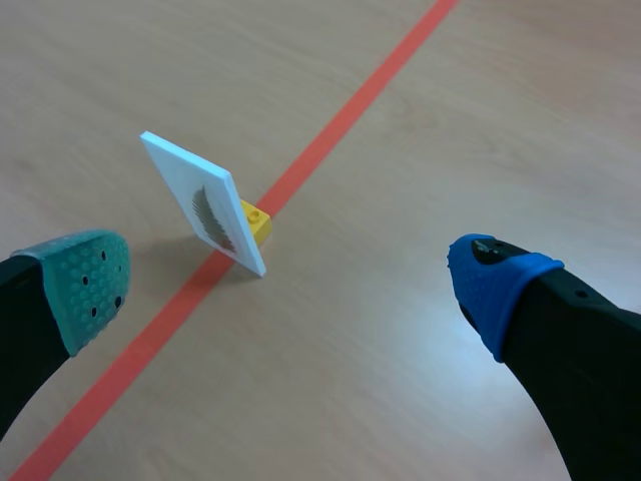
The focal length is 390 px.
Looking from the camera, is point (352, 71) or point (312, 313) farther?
point (352, 71)

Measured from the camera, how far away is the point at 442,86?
378mm

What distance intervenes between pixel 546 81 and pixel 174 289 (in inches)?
15.20

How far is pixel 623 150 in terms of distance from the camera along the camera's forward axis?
13.09 inches

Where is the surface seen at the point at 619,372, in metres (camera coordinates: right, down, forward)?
(0.047, 0.021, 0.062)

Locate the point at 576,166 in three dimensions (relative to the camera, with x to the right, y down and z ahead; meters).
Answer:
(0.211, -0.061, 0.328)

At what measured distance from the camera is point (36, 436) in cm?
25.1

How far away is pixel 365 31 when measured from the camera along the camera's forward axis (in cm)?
42.1

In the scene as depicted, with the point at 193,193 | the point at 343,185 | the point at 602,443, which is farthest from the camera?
the point at 343,185

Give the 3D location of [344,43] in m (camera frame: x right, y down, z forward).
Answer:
(0.018, -0.207, 0.413)

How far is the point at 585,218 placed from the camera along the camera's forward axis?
1.000 ft

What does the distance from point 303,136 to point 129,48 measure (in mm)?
243

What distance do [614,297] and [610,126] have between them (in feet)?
0.540

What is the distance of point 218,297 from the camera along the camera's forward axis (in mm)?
290

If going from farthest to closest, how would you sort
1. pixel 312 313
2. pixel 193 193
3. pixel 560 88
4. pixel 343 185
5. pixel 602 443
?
pixel 560 88, pixel 343 185, pixel 312 313, pixel 193 193, pixel 602 443

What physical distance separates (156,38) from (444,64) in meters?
0.317

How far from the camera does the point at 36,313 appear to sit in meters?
0.080

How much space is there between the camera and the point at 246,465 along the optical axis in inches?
9.41

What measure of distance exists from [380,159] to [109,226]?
9.23 inches

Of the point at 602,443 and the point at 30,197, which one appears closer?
the point at 602,443

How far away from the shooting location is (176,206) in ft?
1.078

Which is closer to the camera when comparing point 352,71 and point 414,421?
point 414,421

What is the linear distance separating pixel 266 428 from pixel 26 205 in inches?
11.21
